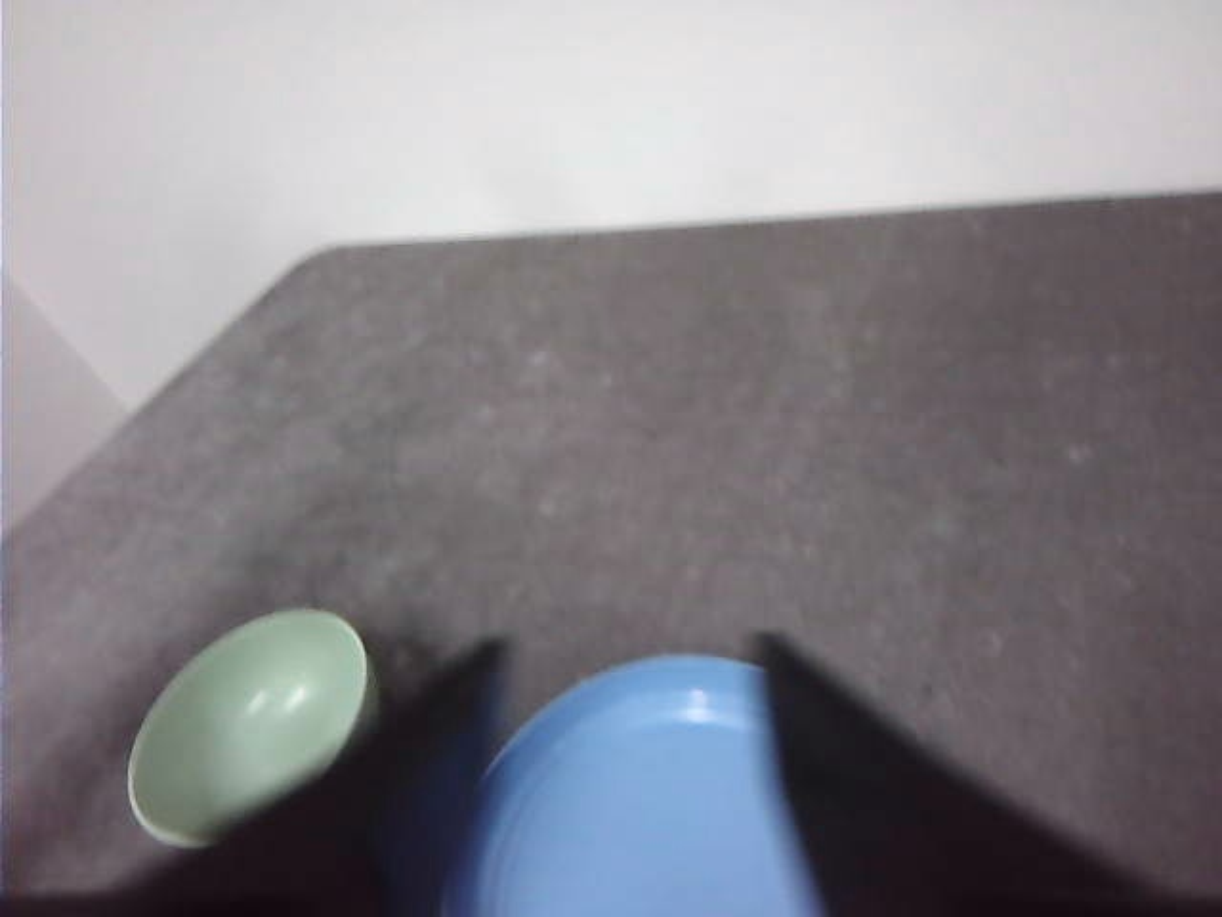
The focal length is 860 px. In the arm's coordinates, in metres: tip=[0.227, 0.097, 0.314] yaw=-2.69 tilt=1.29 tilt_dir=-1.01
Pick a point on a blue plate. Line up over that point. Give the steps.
Blue plate: at (634, 801)
Going straight down, the gripper lands: below the picture
Offset right in the picture ≈ -0.093 m
Offset up in the picture ≈ 0.146 m
Picture right, in the arm's axes = (cos(yaw), sin(yaw)) = (cos(-2.69), sin(-2.69)) = (-0.900, -0.436)
Picture up, in the arm's axes = (-sin(yaw), cos(yaw)) = (0.436, -0.900)
Move = offset right * picture right + offset up * picture up = -0.093 * (-0.900, -0.436) + 0.146 * (0.436, -0.900) = (0.147, -0.091) m
New position = tip + move = (0.227, 0.097) + (0.147, -0.091) = (0.374, 0.006) m
Distance to move = sqrt(0.147^2 + (-0.091)^2) = 0.173 m
Lined up to begin with (within 0.02 m)? 0.173 >= 0.02, so no
